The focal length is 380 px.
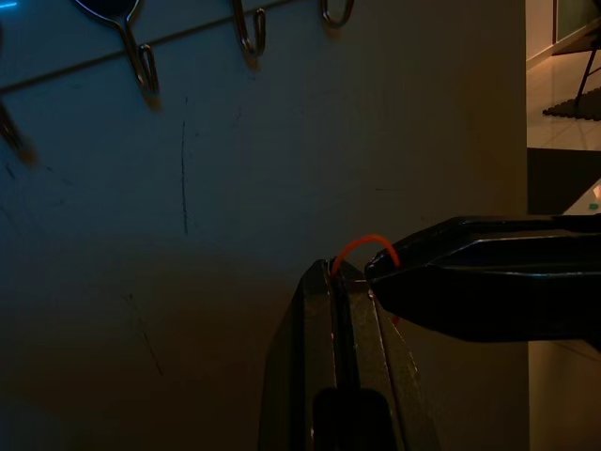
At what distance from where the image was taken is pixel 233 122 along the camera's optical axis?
15.2cm

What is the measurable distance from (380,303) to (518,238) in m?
0.04

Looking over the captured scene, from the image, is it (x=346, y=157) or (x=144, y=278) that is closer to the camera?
(x=144, y=278)

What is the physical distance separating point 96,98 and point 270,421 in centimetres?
11.4

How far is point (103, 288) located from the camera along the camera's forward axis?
5.42 inches

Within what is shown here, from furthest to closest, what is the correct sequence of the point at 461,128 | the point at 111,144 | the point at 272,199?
the point at 461,128
the point at 272,199
the point at 111,144

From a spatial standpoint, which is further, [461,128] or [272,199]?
[461,128]

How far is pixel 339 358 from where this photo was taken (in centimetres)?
7.5

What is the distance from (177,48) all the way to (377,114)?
3.99 inches

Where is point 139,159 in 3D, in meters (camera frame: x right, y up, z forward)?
(-0.059, 0.023, 0.136)

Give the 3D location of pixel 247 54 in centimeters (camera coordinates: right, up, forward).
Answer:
(-2.2, 6.6, 14.9)

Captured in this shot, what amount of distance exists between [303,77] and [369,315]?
118 millimetres

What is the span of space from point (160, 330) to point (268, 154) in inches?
3.33

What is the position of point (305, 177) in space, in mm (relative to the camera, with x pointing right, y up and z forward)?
(1, 22, 177)

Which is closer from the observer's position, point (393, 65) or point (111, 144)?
point (111, 144)

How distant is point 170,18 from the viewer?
0.430 feet

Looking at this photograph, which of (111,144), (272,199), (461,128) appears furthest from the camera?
(461,128)

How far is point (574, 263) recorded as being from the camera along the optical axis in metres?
0.09

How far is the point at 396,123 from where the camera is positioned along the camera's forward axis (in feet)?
0.66

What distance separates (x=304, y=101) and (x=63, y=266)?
0.374ft

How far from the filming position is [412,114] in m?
0.21

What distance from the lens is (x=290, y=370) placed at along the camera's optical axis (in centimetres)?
7.2

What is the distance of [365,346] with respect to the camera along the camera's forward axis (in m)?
0.07
